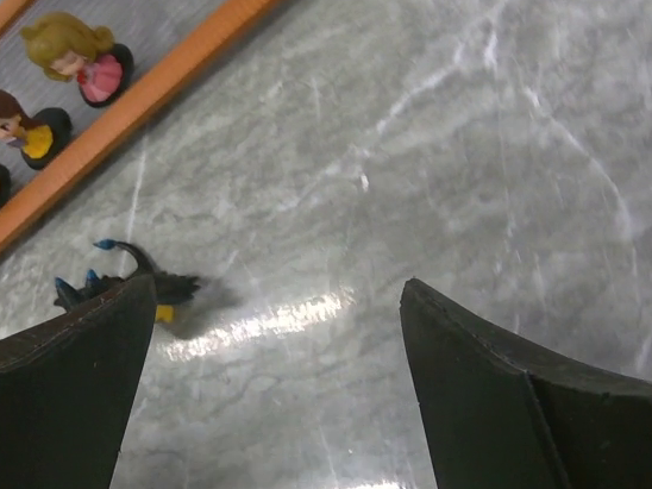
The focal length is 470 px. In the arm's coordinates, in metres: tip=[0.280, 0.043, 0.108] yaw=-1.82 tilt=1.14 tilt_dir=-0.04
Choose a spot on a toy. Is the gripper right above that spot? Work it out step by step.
Toy: pixel (69, 49)
Where the gripper would land: (365, 307)
Error right in the image ≈ -0.150 m
Error up in the image ≈ 0.149 m
Image right, in the arm's axes = (cos(yaw), sin(yaw)) = (cos(-1.82), sin(-1.82)) = (-0.247, -0.969)
Image up, in the arm's axes = (-sin(yaw), cos(yaw)) = (0.969, -0.247)
Move = error right × image right + error up × image up = -0.150 × (-0.247, -0.969) + 0.149 × (0.969, -0.247) = (0.181, 0.109) m
Target = tip + move = (0.280, 0.043) + (0.181, 0.109) = (0.461, 0.152) m
Length of the move = √(0.181² + 0.109²) = 0.211 m
Lined up (within 0.02 m)? 0.211 ≥ 0.02, so no
